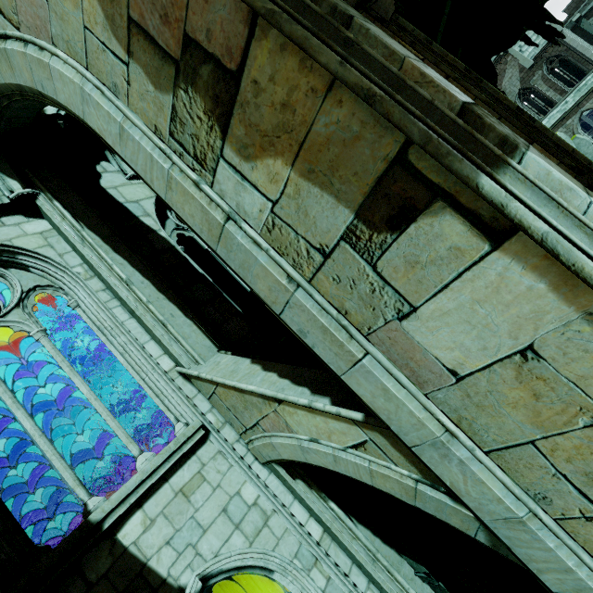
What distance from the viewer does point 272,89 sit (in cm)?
209

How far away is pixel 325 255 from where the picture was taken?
2471 millimetres

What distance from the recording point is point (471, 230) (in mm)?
1778

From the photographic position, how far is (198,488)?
4.86m

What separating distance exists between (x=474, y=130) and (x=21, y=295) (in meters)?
7.32

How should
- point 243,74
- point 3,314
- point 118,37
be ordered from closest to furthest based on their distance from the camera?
point 243,74
point 118,37
point 3,314

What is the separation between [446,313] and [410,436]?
1.33m

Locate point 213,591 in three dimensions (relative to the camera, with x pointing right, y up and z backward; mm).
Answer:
(-2832, -10078, -10125)

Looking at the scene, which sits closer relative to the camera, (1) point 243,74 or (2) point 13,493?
(1) point 243,74

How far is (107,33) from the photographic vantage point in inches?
109

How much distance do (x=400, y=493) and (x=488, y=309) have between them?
8.42 feet

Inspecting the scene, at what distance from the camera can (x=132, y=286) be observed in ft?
18.7

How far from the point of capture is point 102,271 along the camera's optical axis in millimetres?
5844

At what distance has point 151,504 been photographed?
14.7 ft

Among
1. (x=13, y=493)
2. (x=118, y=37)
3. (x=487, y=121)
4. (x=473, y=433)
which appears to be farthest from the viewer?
(x=13, y=493)

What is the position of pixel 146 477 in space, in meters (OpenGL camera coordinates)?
(-2.27, -2.74, -4.49)

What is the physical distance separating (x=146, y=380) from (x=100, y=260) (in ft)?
8.36

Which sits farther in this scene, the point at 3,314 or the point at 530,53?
the point at 530,53

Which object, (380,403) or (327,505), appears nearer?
(380,403)

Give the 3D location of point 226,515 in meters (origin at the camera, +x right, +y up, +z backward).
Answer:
(-1.14, -3.56, -4.82)

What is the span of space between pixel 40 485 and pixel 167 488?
1.95 metres

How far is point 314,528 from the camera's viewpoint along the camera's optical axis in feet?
16.7

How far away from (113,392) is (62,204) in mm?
7031
